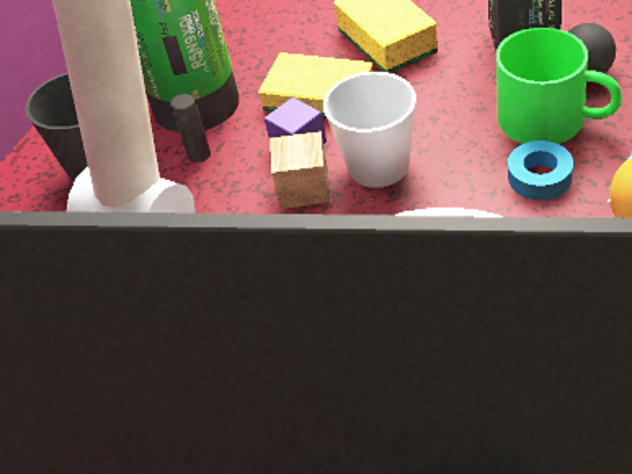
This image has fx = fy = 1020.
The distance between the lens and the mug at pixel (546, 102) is 0.916 m.
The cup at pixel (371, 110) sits 0.961 m from the camera.
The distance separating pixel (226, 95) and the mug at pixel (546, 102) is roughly 0.320 m.
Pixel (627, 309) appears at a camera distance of 0.323 m.
